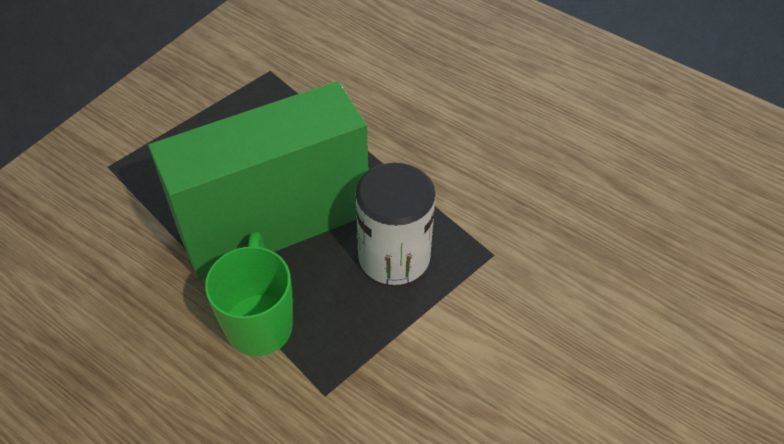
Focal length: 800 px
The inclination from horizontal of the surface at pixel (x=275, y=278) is 86 deg.
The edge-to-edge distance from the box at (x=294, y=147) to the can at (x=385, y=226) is 2.3 cm.
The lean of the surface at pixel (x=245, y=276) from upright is 4 deg.
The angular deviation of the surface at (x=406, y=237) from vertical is 0 deg.
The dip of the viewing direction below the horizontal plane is 53 deg.
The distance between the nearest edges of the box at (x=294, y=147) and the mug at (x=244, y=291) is 0.9 cm.
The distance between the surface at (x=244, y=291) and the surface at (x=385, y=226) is 16.2 cm.
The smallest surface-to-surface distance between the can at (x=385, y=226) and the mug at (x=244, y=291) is 8.0 cm.
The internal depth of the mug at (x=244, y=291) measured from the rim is 7.5 cm.
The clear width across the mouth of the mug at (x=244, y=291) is 7.1 cm.
